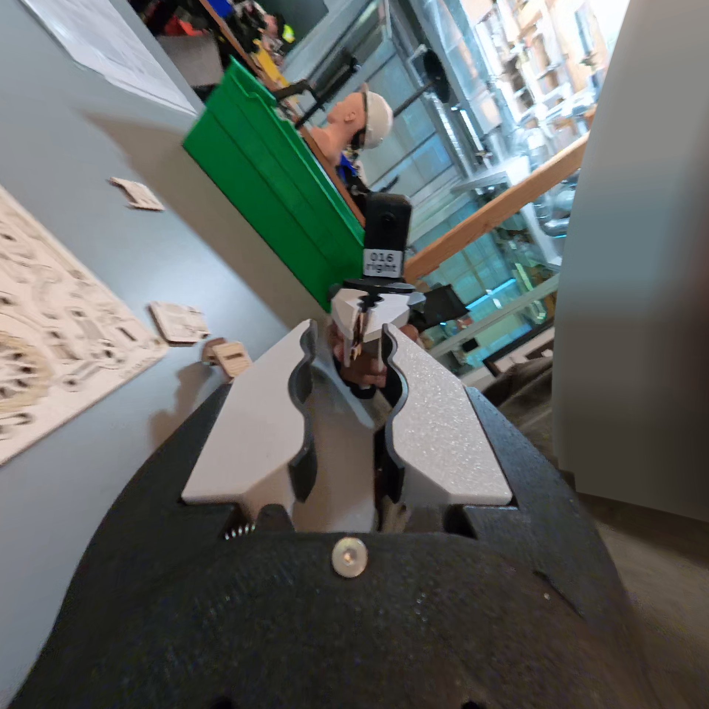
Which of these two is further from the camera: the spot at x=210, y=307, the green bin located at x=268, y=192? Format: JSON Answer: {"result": "green bin located at x=268, y=192"}
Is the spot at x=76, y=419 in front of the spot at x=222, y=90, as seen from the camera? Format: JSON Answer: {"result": true}
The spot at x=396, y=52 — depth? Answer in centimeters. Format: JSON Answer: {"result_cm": 475.9}
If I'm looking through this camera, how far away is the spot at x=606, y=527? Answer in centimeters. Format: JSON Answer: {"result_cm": 18.0}
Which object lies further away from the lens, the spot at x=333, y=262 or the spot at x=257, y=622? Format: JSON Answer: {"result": "spot at x=333, y=262"}
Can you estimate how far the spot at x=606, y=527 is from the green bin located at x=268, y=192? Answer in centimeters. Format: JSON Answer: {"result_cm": 43.3}
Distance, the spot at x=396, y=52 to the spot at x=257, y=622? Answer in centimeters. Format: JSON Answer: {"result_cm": 681.7}
